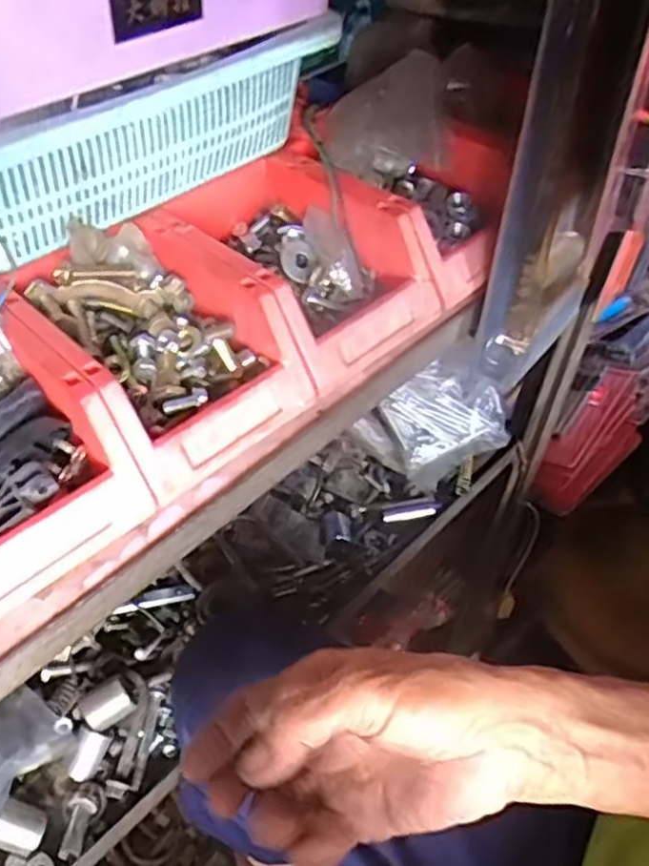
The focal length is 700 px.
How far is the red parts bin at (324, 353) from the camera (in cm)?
42.9
